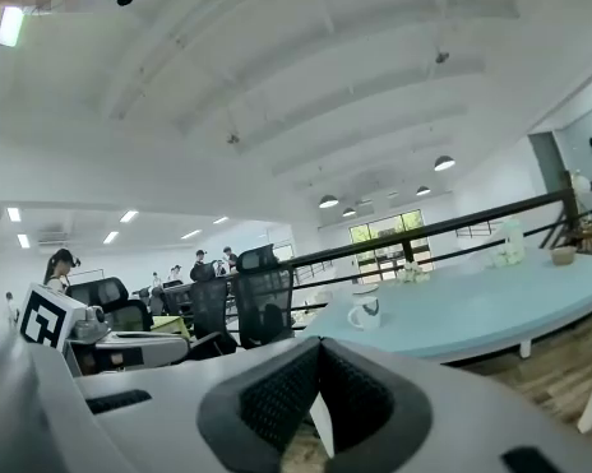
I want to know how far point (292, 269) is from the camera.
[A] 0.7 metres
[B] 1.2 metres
B

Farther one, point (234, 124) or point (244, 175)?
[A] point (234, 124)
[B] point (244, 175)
B

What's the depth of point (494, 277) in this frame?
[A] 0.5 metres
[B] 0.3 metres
A

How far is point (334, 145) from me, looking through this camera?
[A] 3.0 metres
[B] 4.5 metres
B

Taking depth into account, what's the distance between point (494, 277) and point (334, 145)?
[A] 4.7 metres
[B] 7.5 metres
A

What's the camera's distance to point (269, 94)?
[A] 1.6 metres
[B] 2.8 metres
B

